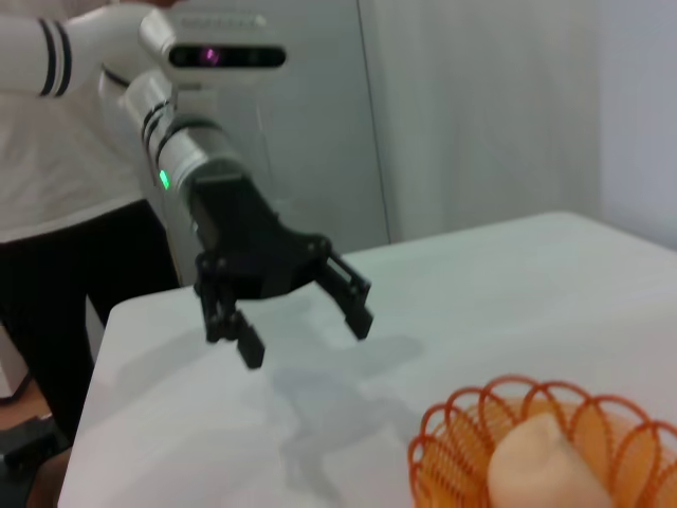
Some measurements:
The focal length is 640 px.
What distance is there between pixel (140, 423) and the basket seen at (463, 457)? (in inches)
They're about 10.2 inches apart.
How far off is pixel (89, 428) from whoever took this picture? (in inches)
Around 19.4 inches.
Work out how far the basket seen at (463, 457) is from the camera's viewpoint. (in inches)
That's 14.1 inches.
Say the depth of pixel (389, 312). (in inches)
It's roughly 24.7 inches from the lens.
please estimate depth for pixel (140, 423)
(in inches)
It's roughly 19.3 inches from the lens.
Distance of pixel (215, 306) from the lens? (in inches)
Approximately 14.6 inches.
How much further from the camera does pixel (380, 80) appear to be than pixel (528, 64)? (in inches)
Around 29.7 inches deeper.
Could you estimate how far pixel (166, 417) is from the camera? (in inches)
Maybe 19.4 inches.
